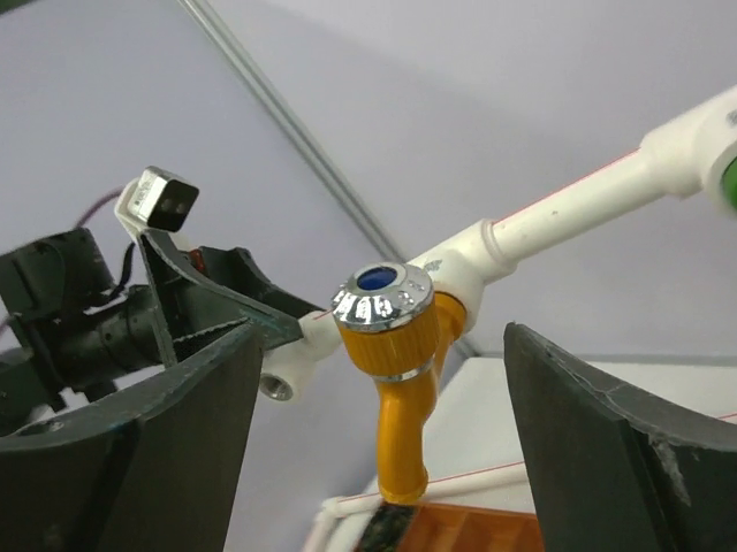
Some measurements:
Report the depth value at point (643, 229). Round it.
57 centimetres.
Distance between point (442, 156) and point (463, 100) please
Round it.
10 centimetres.
Estimate how far point (562, 173) lies from point (310, 38) in the physical scene. Round it.
43 centimetres.
Point (279, 290) — depth? Round it.
42 centimetres.
Point (310, 38) further away than point (463, 100)? True or false?
True.
How far would I have to move to get from point (279, 290) to point (10, 110) in a straight line? Round it.
57 centimetres.
